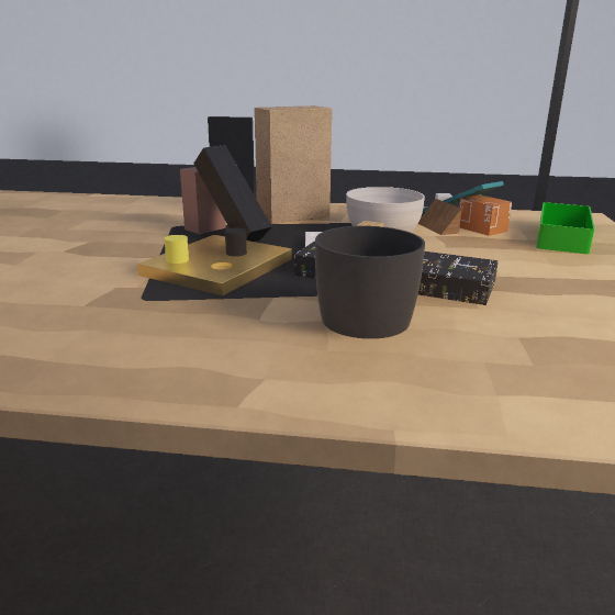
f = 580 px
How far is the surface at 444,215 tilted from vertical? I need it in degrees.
39 degrees.

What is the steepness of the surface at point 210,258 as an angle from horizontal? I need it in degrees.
1 degree.

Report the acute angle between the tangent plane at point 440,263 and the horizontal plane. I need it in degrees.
0 degrees.

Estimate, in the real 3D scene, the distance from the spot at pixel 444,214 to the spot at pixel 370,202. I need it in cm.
14.6cm.

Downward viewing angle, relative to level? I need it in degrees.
23 degrees.

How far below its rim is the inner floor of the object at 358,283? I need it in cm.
8.4cm.

